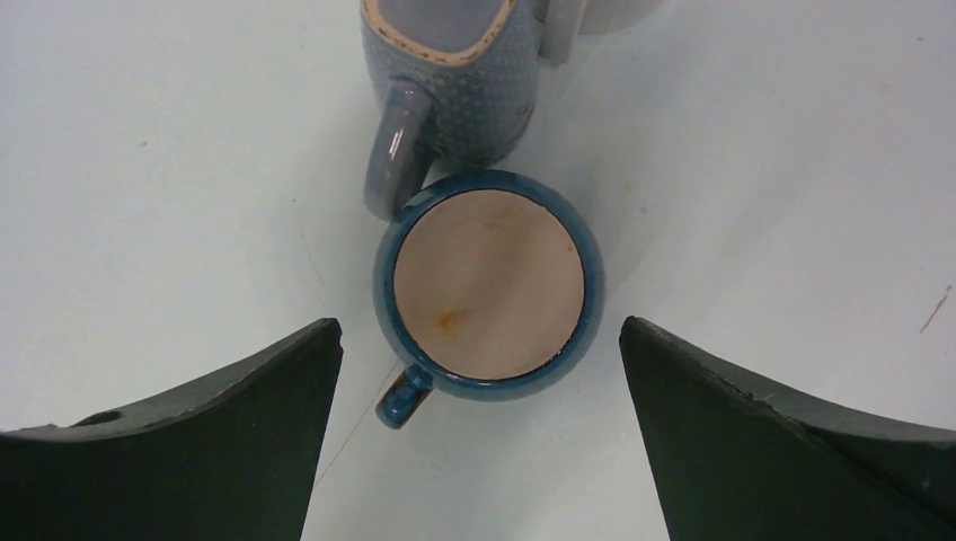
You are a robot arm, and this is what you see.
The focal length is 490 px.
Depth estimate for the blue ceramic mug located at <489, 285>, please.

0.158m.

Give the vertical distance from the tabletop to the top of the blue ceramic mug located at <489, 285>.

0.063m.

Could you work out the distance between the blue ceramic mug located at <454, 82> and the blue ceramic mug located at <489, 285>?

0.063m.

